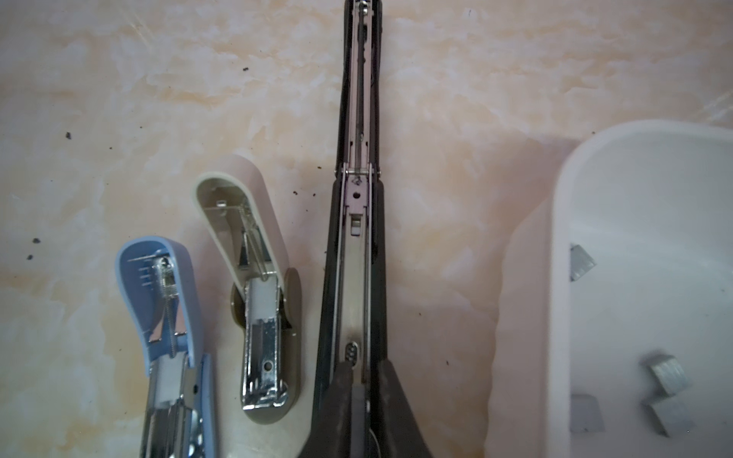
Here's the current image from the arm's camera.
Which direction, left or right, do you sweep the small blue stapler at column 158, row 300 to get it farther from the gripper, as the camera sees it?
[A] left
[B] right

[A] left

If this image were projected onto a thin translucent screen, which side of the long black stapler at column 359, row 118 would the small blue stapler at column 158, row 300 seem to be on, left or right, to someone standing beside the projector?
[A] right
[B] left

[B] left

If you cut the picture in two and binned the half without the part of the white tray at column 559, row 277, which half, right or left, did you bin?
[A] right
[B] left

[B] left

Which direction of camera yaw, left or right, would take the white tray at column 559, row 277 farther from the middle of the image?
[A] left
[B] right

[A] left

